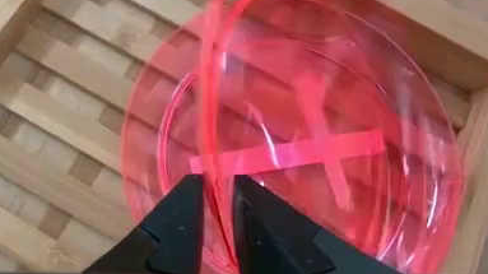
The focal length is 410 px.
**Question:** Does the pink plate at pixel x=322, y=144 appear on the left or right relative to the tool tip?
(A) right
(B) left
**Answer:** A

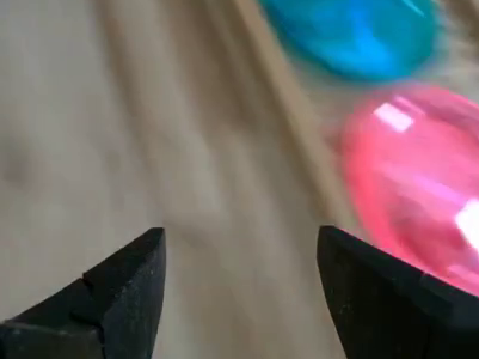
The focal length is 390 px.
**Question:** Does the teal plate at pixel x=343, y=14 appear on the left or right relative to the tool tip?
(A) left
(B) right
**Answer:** B

